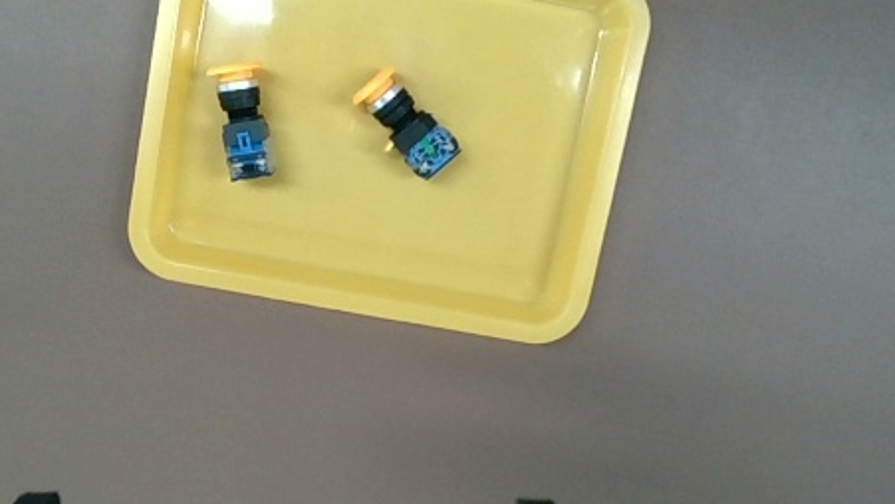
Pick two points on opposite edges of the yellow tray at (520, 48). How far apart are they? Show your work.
Physical size ~ 33.2 cm
Opposite edges: (150, 80), (617, 164)
Size in pixels = sqrt((617 - 150)**2 + (164 - 80)**2) = 474 px
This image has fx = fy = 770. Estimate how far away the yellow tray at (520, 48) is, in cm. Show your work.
Depth = focal length * physical size / size in pixels = 770 * 33.2 / 474 = 53.9 cm
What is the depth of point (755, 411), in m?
0.590
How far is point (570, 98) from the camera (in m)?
0.560
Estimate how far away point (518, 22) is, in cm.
55.2
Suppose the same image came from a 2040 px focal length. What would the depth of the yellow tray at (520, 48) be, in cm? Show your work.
Depth = focal length * physical size / size in pixels = 2040 * 33.2 / 474 = 142.9 cm
